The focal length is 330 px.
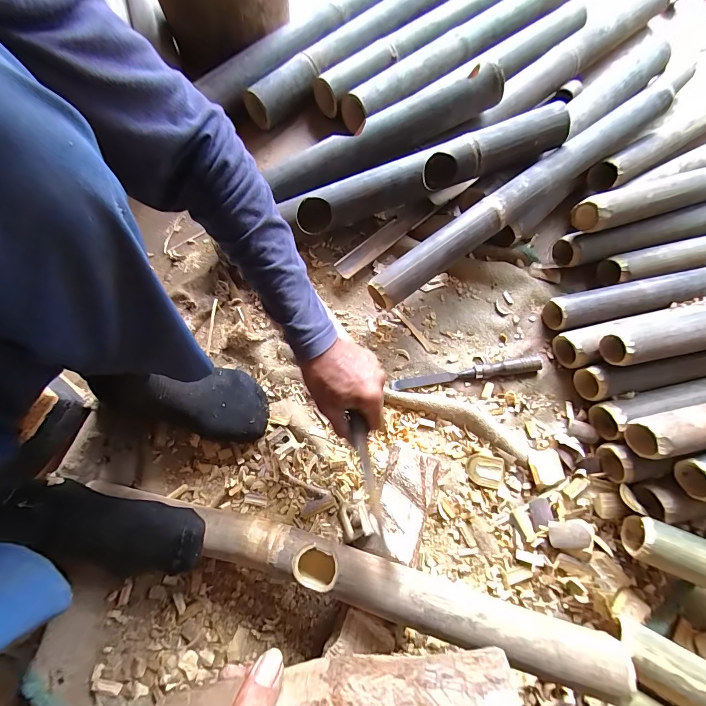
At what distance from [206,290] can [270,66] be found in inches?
17.76

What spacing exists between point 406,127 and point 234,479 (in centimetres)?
63.4

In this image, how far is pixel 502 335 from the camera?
57.4 centimetres

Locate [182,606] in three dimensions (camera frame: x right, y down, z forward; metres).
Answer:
(-0.224, 0.334, 0.441)

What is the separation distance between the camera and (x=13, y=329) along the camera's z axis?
0.208 m

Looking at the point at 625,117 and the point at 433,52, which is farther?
the point at 433,52

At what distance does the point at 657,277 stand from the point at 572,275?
122 mm

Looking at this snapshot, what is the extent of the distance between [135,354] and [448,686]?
35.3 centimetres

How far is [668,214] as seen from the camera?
0.581 m

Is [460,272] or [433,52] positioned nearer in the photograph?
[460,272]

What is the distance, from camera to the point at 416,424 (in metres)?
0.525

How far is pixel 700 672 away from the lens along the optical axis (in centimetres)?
37.4

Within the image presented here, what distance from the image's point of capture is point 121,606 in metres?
0.440

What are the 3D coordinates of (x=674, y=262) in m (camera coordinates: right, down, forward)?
(0.549, -0.154, 0.572)

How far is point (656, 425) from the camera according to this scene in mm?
435

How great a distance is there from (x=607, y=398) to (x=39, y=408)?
790mm

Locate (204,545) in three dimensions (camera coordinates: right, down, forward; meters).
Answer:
(-0.179, 0.233, 0.404)

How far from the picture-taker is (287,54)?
2.113 ft

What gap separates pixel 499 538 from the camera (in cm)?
47.6

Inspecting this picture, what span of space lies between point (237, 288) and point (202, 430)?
0.247 meters

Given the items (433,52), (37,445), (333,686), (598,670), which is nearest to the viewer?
(333,686)

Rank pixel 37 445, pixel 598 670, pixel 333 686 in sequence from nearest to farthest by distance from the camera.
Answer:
pixel 333 686 < pixel 598 670 < pixel 37 445

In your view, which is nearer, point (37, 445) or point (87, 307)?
point (87, 307)
